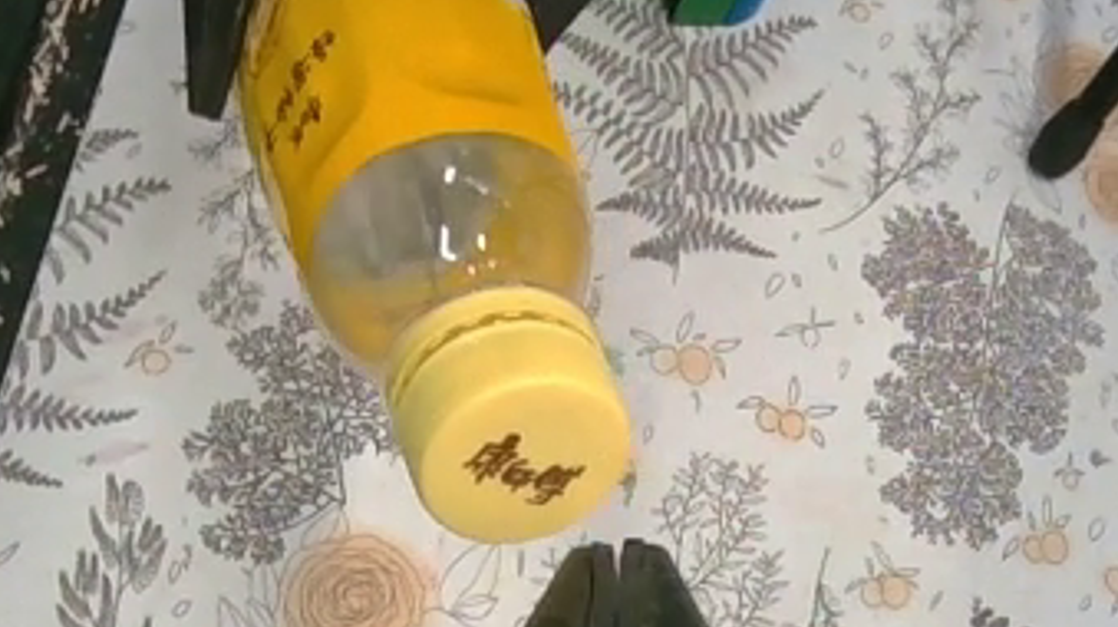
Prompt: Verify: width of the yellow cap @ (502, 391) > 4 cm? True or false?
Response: false

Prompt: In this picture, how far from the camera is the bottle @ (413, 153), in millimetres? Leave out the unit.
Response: 184

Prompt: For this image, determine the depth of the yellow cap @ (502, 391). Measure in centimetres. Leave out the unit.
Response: 16.1

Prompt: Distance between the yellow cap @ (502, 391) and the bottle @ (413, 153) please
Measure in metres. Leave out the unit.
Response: 0.044

